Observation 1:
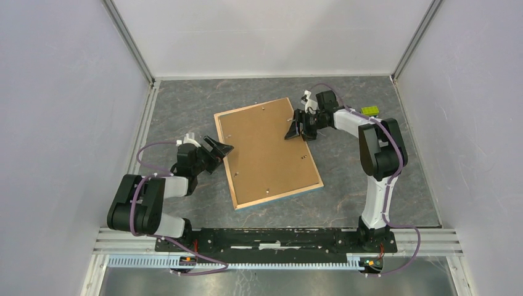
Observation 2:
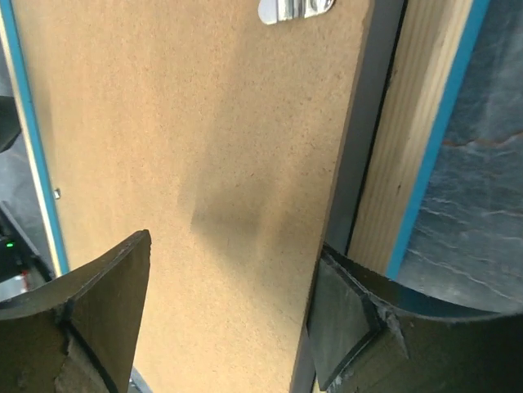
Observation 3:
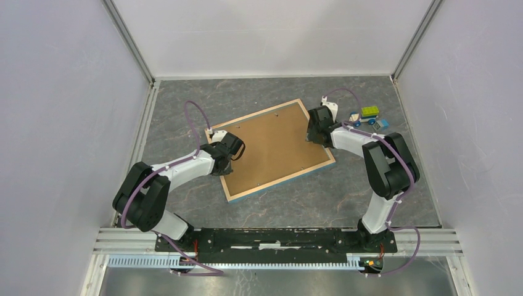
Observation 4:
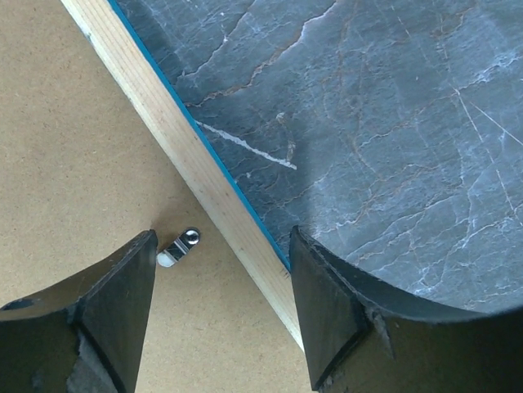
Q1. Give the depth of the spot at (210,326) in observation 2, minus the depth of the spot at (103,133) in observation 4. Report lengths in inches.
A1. 1.9

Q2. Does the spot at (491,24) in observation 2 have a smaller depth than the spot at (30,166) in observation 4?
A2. yes

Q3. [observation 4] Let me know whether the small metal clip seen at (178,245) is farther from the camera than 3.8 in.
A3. yes

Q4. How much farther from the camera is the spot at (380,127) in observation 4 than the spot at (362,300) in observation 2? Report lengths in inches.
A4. 3.1

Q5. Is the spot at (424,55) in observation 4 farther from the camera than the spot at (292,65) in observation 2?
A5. yes

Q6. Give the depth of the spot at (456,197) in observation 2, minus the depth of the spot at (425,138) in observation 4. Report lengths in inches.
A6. -1.4

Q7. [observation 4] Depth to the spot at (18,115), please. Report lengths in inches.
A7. 5.3

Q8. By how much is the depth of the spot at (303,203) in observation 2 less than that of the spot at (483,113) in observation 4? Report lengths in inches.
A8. 1.5

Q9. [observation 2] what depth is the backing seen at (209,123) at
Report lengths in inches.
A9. 5.6

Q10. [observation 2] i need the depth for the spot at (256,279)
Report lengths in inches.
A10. 5.9

